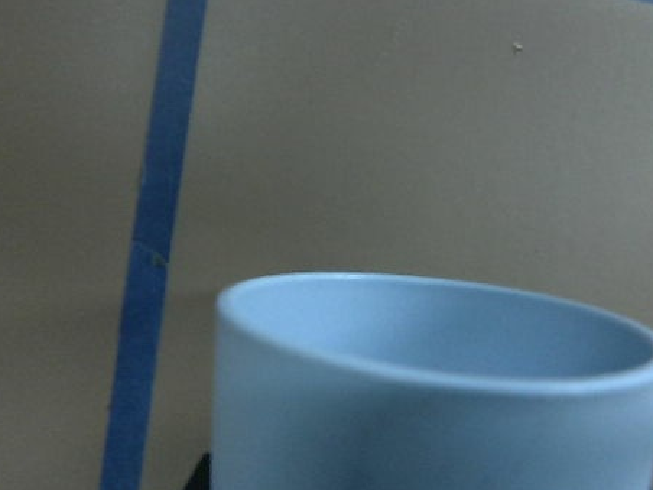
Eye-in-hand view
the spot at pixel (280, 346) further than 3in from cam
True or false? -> True.
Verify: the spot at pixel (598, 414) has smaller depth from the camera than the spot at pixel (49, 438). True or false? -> True.
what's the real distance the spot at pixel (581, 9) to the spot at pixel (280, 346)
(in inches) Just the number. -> 5.7
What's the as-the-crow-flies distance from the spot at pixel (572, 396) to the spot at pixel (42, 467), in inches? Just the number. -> 5.2
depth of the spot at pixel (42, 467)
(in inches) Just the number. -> 6.8
